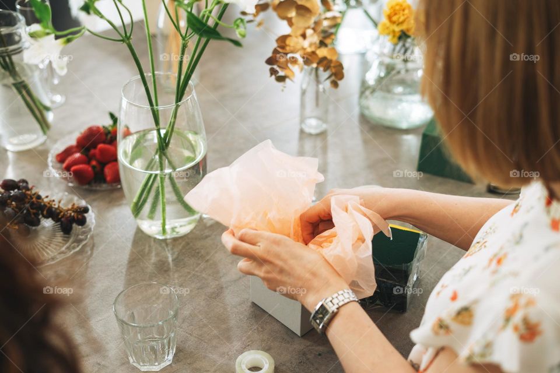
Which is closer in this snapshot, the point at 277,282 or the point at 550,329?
the point at 550,329

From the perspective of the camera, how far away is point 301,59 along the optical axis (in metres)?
1.38

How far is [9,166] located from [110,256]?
0.43 metres

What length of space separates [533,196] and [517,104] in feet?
0.60

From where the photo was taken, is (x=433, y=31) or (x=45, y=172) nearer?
(x=433, y=31)

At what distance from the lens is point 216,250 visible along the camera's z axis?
45.9 inches

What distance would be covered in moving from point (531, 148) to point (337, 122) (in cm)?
92

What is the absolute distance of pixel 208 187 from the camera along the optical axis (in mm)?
973

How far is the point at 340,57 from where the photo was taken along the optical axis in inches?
69.9

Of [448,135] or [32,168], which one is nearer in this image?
[448,135]

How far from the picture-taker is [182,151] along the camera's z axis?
1103 millimetres

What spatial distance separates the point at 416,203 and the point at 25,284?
0.73 meters

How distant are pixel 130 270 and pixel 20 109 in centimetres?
58

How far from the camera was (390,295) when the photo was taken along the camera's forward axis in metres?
1.01

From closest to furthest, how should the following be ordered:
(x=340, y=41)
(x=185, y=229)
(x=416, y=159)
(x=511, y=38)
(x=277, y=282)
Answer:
(x=511, y=38) < (x=277, y=282) < (x=185, y=229) < (x=416, y=159) < (x=340, y=41)

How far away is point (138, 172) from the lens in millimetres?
1087

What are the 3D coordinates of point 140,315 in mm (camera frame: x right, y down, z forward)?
(-224, 207, 933)

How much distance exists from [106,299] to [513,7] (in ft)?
2.66

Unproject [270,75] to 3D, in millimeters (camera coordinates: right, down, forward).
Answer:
(-22, -265, 1384)

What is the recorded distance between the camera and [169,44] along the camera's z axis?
1.61 metres

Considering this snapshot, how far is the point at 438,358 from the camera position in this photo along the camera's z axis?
0.73 metres

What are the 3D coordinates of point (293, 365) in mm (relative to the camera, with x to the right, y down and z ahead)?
(21, 285, 923)

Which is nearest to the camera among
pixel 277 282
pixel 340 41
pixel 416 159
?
pixel 277 282
